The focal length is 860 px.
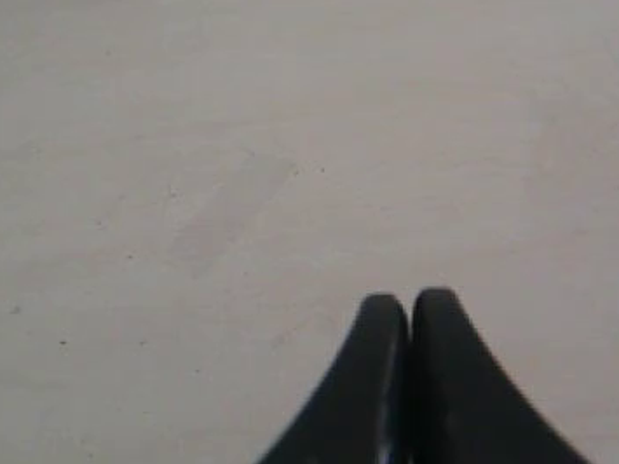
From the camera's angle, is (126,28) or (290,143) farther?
(126,28)

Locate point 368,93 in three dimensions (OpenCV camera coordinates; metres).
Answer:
(0.033, -0.077, 0.474)

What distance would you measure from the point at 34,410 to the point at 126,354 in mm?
37

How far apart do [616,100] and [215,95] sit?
225mm

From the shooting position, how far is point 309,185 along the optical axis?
16.47 inches

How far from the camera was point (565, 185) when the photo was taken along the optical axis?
1.262 feet

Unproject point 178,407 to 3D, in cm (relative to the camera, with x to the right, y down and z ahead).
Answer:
(-4.6, 6.2, 33.1)

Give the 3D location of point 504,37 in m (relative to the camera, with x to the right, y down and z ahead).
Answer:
(0.116, -0.115, 0.496)

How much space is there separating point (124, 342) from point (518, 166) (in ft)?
0.626

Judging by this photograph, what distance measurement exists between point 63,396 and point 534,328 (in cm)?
17.8

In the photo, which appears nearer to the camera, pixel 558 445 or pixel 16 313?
pixel 558 445

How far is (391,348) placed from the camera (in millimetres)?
100

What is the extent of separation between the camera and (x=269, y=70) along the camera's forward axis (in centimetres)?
51.3

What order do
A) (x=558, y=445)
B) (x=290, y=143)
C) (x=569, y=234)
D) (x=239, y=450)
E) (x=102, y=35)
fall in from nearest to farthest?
(x=558, y=445)
(x=239, y=450)
(x=569, y=234)
(x=290, y=143)
(x=102, y=35)

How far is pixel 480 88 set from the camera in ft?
1.508

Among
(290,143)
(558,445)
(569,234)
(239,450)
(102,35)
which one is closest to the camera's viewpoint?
(558,445)

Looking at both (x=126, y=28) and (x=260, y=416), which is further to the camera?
(x=126, y=28)

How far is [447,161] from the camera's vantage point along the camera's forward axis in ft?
1.361

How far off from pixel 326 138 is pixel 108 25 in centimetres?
22.6

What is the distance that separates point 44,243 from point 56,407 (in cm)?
10.2

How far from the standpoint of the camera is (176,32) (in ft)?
1.872

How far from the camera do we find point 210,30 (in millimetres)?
565

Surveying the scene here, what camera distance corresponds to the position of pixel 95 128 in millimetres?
493
